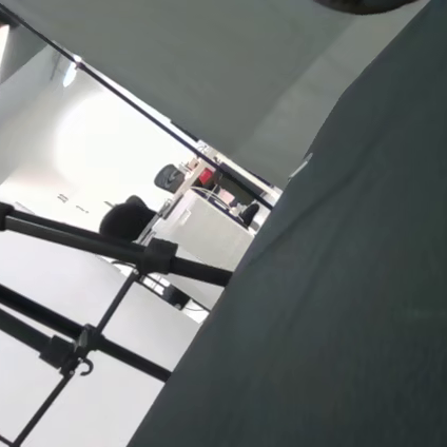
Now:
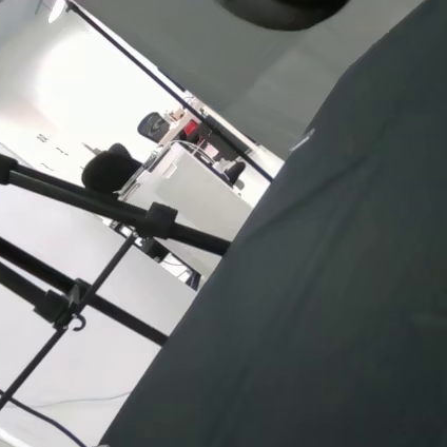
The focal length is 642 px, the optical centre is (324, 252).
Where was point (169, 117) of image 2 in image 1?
[184, 168]
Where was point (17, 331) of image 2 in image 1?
[38, 386]
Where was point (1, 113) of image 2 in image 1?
[22, 176]
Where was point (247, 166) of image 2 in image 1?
[261, 207]
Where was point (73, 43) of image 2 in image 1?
[89, 105]
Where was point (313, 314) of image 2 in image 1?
[307, 327]
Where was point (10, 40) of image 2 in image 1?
[27, 106]
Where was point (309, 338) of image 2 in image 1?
[302, 352]
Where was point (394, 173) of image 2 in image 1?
[386, 177]
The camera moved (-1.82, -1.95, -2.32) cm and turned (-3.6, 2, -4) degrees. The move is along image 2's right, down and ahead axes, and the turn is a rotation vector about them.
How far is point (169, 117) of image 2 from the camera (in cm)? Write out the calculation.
In image 1: (184, 168)
Lens distortion: small
With the camera's turn undone = (184, 168) rotated by (3.6, -2, 4) degrees = (166, 115)
Disparity in x = 166 - 169 = -3 px, too small to triangulate
Depth by eye: about 727.8 cm
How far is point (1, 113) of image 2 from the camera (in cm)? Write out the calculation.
In image 1: (22, 176)
Lens distortion: small
With the camera's turn undone = (22, 176) rotated by (3.6, -2, 4) degrees = (-2, 111)
Disparity in x = -2 - 1 = -3 px, too small to triangulate
Depth by eye: about 820.9 cm
